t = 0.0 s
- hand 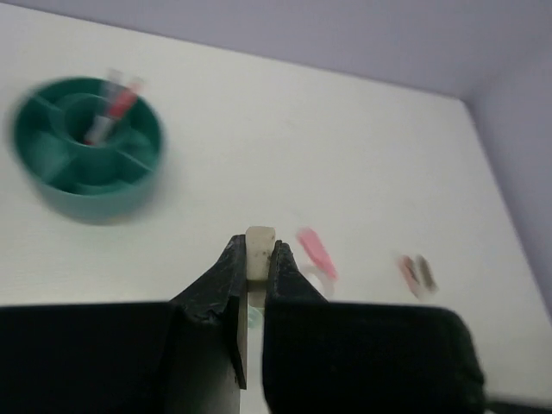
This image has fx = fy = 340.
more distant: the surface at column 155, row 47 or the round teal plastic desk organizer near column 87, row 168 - The surface at column 155, row 47
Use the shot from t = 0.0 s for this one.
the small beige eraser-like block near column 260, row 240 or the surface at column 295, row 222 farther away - The surface at column 295, row 222
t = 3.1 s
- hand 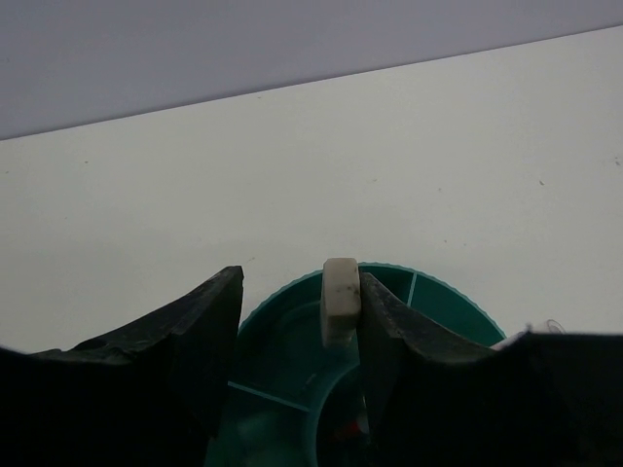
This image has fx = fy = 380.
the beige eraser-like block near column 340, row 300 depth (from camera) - 125 mm
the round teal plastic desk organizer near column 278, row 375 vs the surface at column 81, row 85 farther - The surface at column 81, row 85
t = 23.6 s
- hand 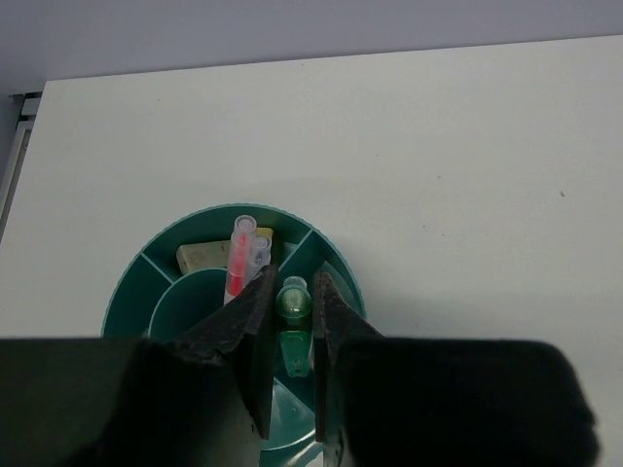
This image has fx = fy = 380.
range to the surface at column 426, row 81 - 339 mm
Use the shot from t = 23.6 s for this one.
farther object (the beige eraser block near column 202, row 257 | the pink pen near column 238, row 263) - The beige eraser block
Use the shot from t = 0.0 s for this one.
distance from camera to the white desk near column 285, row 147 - 572 mm
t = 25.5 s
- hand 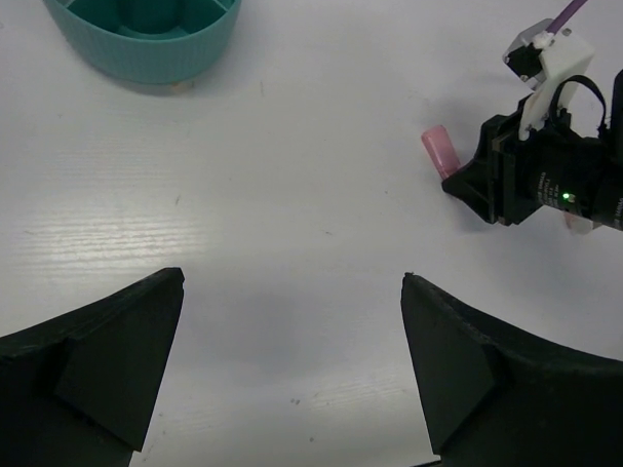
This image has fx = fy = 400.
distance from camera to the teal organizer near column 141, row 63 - 294 mm
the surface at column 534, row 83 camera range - 295 mm
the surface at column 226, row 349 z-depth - 356 mm
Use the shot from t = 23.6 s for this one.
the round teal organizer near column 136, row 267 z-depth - 224 mm
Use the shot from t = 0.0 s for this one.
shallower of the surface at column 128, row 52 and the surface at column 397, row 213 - The surface at column 128, row 52
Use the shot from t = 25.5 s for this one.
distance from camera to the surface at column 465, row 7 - 471 mm
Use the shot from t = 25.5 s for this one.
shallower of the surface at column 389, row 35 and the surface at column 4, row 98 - The surface at column 4, row 98
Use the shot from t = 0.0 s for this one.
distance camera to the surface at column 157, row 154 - 383 mm
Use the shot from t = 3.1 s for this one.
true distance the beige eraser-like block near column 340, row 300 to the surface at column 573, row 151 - 328 mm
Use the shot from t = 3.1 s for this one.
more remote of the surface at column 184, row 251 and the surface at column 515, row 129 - The surface at column 515, row 129
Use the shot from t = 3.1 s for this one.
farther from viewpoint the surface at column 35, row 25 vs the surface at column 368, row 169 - The surface at column 368, row 169
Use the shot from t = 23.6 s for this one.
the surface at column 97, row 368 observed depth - 32 mm
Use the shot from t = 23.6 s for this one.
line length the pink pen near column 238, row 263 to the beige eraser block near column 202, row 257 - 102 mm
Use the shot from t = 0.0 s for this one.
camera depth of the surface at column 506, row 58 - 766 mm
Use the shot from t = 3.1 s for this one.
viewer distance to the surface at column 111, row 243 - 273 mm
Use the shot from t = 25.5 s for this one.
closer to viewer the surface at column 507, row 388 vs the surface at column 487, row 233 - The surface at column 507, row 388
